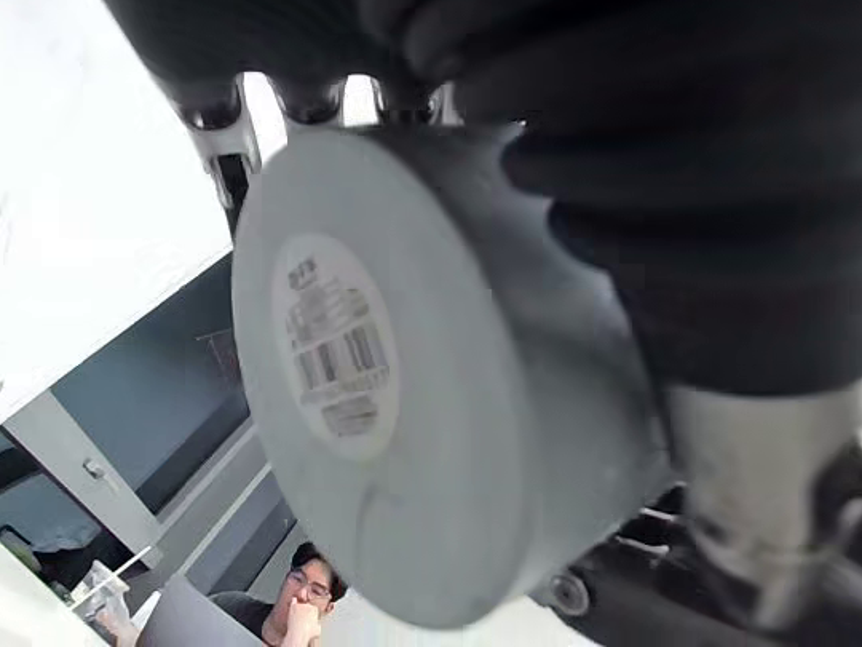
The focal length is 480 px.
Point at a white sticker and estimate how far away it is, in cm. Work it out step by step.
Position in the image: (331, 318)
Opposite edges: (311, 236), (363, 460)
Size in pixels = sqrt((363 - 311)**2 + (460 - 236)**2) = 230 px
Physical size ~ 4.6 cm
Distance from the camera = focal length * physical size / size in pixels = 480 * 4.6 / 230 = 9.6 cm
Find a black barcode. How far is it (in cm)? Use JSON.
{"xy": [351, 352], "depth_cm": 9.3}
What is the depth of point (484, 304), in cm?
7.0
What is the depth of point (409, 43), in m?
0.064
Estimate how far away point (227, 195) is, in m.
0.140
